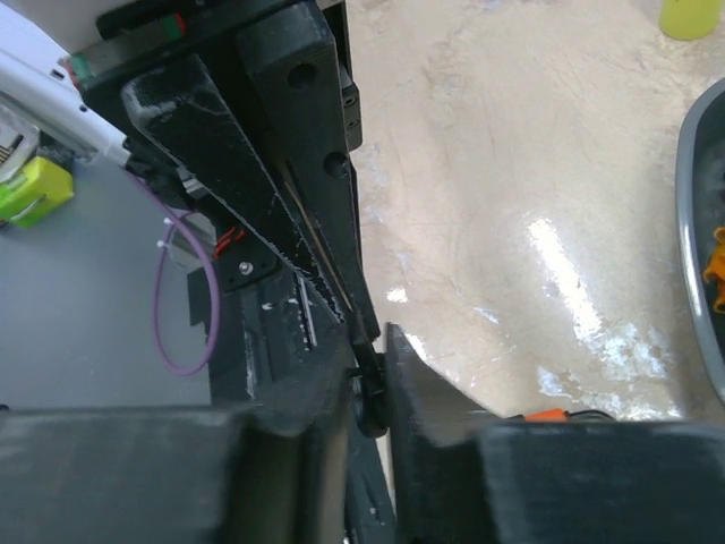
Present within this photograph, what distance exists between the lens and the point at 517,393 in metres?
0.327

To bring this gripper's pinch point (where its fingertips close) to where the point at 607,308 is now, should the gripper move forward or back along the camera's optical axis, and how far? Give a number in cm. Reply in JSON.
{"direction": "forward", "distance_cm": 17.5}

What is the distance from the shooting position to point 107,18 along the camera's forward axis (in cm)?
10.1

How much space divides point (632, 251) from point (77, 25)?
1.156ft

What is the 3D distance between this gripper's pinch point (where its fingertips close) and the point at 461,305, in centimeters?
23.3

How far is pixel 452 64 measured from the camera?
1.550 feet

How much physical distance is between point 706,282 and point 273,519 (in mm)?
290

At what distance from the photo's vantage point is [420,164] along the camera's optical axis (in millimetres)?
439

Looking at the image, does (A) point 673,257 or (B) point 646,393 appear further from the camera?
(A) point 673,257

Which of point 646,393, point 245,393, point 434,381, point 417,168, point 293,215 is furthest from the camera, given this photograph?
point 417,168

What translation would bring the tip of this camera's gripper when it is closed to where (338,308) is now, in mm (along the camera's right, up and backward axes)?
(-11, 7, -18)

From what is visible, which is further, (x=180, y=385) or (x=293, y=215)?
(x=180, y=385)

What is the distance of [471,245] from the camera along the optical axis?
385 millimetres

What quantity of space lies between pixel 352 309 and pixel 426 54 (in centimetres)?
42.1

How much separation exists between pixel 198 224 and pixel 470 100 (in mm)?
335

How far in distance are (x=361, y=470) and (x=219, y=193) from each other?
287 millimetres

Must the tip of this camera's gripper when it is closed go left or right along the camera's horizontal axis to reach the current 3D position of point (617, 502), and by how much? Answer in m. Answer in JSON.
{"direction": "right", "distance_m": 0.018}

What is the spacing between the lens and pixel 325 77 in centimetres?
11.2

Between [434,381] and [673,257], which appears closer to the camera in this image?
[434,381]

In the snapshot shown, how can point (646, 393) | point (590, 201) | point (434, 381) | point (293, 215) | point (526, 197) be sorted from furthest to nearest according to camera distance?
1. point (526, 197)
2. point (590, 201)
3. point (646, 393)
4. point (293, 215)
5. point (434, 381)

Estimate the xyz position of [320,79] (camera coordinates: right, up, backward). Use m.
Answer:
(-0.013, 0.050, -0.112)

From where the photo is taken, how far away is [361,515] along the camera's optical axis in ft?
1.111

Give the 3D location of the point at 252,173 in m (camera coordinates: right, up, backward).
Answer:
(-0.034, 0.030, -0.127)

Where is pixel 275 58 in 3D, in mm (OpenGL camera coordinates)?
(-22, 51, -102)

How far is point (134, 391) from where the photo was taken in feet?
1.538

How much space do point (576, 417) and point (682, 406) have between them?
320mm

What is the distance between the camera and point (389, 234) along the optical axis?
1.389 ft
